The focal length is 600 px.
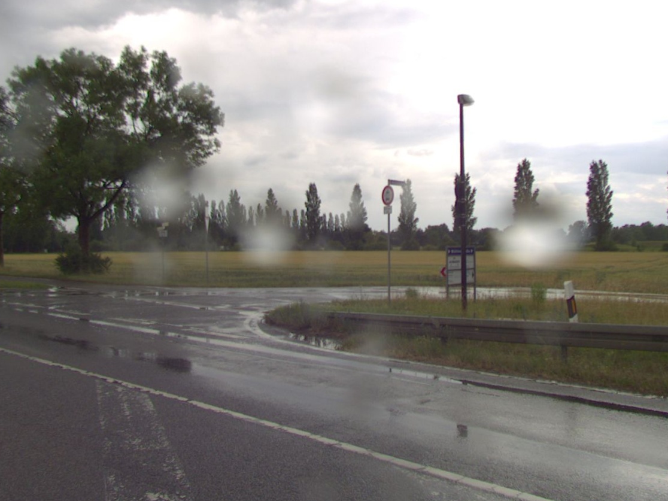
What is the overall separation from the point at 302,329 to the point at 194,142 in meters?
27.6

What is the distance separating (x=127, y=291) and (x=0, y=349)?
1529 cm

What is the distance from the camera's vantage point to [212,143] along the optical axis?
118 ft

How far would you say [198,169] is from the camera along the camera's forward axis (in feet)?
120

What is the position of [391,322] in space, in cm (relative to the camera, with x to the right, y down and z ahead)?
(99, 121, 1037)

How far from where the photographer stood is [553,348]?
29.5ft

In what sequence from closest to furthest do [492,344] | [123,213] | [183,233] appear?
[492,344], [183,233], [123,213]

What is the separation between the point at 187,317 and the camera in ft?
46.8

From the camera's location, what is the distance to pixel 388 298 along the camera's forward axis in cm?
2011

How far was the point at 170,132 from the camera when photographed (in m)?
32.3

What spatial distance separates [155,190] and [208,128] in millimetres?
5756

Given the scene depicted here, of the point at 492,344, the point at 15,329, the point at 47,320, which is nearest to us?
the point at 492,344

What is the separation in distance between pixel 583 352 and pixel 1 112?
32.3 m

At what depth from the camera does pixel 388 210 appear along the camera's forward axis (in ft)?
58.4

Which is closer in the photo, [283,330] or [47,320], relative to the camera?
[283,330]

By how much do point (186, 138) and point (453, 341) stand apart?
27.5 m

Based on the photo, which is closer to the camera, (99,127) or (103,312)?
(103,312)

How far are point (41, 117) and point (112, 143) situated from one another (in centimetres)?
367

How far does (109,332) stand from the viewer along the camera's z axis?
11.2m

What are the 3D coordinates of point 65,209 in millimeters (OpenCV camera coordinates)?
(-14880, -2218, 32696)

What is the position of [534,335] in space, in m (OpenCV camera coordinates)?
(2.73, 1.12, 8.25)

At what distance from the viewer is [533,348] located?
358 inches

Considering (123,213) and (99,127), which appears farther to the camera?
(123,213)
